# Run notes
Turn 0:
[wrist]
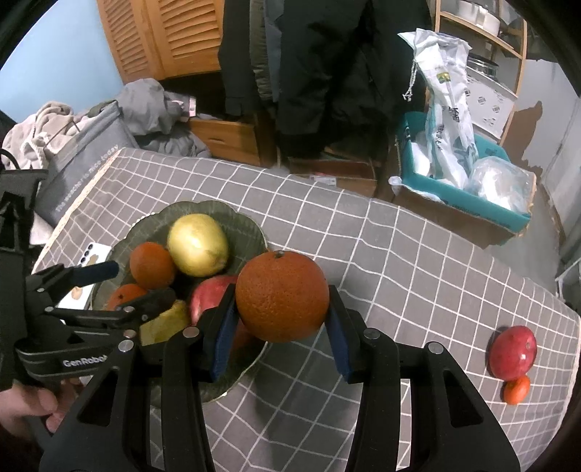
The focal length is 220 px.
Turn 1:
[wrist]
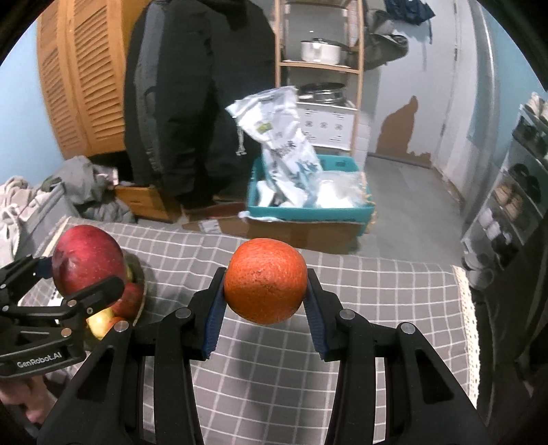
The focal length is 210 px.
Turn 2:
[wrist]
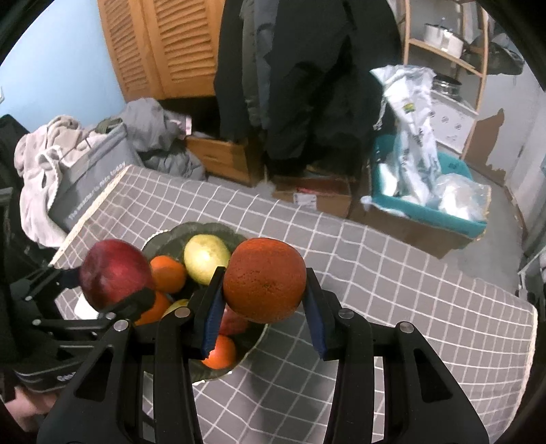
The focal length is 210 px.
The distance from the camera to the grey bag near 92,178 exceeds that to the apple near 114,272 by 30 cm.
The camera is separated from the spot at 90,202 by 43 cm.
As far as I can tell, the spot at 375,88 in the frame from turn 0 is 39 cm from the camera.
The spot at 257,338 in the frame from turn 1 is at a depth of 31 cm.
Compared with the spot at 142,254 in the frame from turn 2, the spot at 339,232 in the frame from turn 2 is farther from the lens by 15 cm.
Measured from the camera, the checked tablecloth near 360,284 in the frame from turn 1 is 35 cm away.
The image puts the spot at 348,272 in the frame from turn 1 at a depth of 37 cm.
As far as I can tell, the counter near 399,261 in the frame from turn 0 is 23 cm from the camera.
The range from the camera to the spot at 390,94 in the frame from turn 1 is 111 cm.
